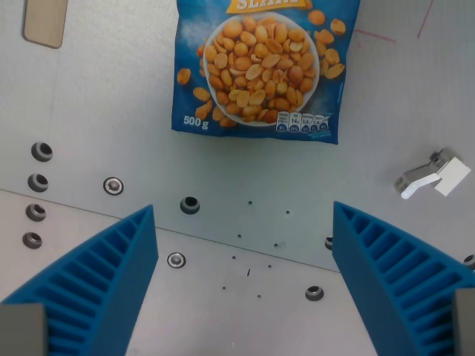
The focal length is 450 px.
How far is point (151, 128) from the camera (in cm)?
39.1
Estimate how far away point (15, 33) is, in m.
0.357
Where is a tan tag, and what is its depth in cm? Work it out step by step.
Pixel: (46, 22)
Edges: (24, 21), (64, 24)
Apparent size = sqrt((64 - 24)^2 + (24 - 21)^2) = 40 px
Physical size: about 3.1 cm
Depth = focal length * physical size / apparent size = 450 * 3.1 / 40 = 34.9 cm
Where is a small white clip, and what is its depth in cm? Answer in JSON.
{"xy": [434, 176], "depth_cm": 39.2}
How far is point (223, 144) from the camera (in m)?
0.397
